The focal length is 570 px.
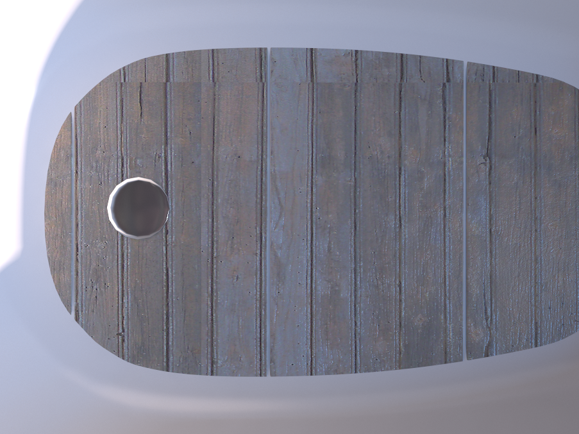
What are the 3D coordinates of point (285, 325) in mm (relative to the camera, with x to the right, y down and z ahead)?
(-9, 215, 1128)

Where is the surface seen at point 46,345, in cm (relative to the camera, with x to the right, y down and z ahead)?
(-47, 25, 108)

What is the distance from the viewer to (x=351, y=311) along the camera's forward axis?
1131 mm

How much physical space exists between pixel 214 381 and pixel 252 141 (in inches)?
19.0

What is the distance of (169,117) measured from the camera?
3.70 feet

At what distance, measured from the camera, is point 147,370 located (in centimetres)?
112

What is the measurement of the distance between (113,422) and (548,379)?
2.72 ft

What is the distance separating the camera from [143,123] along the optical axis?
112 centimetres

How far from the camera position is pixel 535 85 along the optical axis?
1146 millimetres

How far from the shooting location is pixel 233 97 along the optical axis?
44.5 inches

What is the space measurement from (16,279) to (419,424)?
81 cm

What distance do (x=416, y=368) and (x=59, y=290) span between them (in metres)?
0.72

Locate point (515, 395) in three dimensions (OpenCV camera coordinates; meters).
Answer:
(0.43, 0.34, 1.09)

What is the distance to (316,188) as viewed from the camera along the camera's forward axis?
1133 millimetres

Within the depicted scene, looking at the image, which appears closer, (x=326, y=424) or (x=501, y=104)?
(x=326, y=424)

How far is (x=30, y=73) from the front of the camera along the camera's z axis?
3.50 feet

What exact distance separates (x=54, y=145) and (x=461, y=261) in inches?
33.1

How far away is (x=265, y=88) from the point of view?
3.72 feet

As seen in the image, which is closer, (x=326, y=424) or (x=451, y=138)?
(x=326, y=424)

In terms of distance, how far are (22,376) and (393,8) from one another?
974 mm
